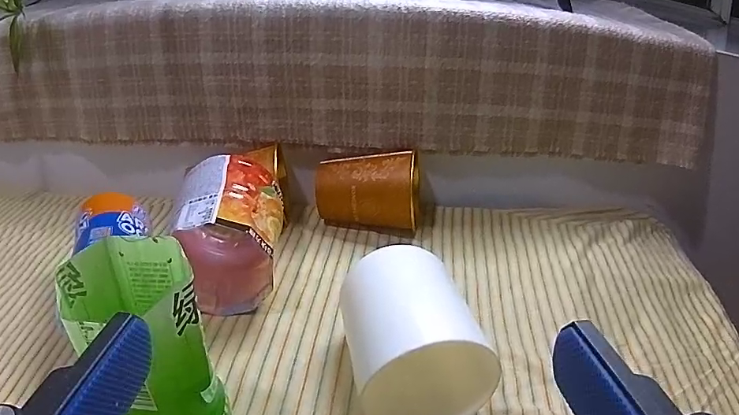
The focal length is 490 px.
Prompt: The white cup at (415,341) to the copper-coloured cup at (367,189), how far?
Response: 20.3 centimetres

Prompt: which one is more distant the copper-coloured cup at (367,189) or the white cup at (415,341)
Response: the copper-coloured cup

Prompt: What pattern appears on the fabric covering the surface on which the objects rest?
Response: The fabric has a pattern of narrow stripes.

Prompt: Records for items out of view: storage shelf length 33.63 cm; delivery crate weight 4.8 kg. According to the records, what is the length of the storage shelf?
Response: The length of the storage shelf is 33.63 cm.

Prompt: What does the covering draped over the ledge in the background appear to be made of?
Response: Woven fabric.

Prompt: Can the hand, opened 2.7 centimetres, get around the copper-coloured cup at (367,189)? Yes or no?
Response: no

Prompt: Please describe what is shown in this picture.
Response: Several containers, including a white cup, copper-coloured cups, a bottle of pinkish liquid and a green labelled container, lie or stand on a fabric-covered surface in front of a ledge draped with cloth, with parts of a gripper visible at the lower edge.

